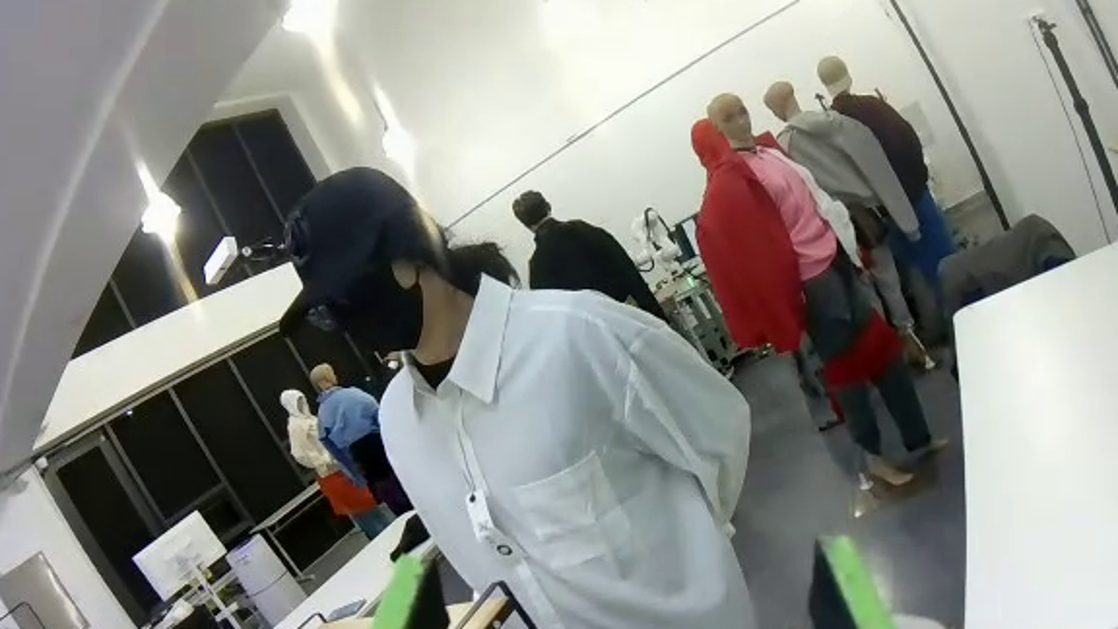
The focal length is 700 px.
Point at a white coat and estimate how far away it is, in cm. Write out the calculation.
Location: (569, 466)
Edges: (524, 606), (738, 394)
Apparent span = √((738 - 524)² + (606 - 394)²) = 301 px
Real span ≈ 40.7 cm
Depth = focal length × real span / apparent span = 700 × 40.7 / 301 = 94.7 cm
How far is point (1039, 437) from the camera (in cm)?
93.8
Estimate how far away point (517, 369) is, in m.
0.878
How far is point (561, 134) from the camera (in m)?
5.328
